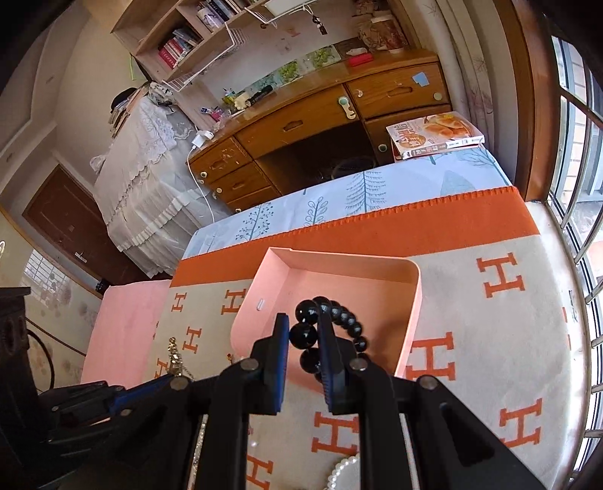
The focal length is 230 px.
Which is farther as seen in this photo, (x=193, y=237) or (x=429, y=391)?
(x=193, y=237)

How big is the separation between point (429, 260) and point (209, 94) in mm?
1518

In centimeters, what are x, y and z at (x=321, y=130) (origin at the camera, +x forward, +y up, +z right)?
(76.4, 48.3, 7.2)

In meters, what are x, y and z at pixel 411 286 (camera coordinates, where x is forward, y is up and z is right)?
(0.210, -0.026, 0.108)

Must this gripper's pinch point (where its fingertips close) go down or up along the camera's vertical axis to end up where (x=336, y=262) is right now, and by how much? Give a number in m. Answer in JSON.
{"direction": "up", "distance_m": 0.034}

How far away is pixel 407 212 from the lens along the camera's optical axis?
26.3 centimetres

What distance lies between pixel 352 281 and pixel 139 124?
142.4 centimetres

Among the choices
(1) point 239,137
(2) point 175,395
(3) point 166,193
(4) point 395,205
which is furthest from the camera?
(3) point 166,193

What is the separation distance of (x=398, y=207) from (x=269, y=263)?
17.7cm

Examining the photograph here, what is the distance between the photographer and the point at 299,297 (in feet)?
0.908

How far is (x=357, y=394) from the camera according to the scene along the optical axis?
70 mm

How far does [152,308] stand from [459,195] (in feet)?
3.254

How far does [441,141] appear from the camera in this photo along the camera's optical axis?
1.411ft

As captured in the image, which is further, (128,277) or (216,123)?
(128,277)

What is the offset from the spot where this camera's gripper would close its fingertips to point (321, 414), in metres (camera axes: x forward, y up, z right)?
(0.057, -0.112, 0.018)

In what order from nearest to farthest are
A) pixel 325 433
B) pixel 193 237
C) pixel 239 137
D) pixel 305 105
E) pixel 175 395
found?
pixel 175 395 → pixel 325 433 → pixel 193 237 → pixel 305 105 → pixel 239 137

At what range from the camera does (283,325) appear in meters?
0.108

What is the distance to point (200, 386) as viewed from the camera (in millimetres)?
68

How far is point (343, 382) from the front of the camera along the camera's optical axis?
0.072 metres

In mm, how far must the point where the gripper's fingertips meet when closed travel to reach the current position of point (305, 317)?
3

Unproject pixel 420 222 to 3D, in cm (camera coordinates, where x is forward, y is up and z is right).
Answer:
(24.4, 4.3, 13.9)

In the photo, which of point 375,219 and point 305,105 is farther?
point 305,105

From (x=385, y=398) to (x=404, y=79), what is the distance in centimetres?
82.2

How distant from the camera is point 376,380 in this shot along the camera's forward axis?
0.228 feet

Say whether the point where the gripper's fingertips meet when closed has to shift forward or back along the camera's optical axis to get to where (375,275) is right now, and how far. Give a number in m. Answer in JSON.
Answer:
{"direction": "forward", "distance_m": 0.100}

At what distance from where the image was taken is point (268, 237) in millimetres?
376

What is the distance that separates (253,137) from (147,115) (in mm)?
702
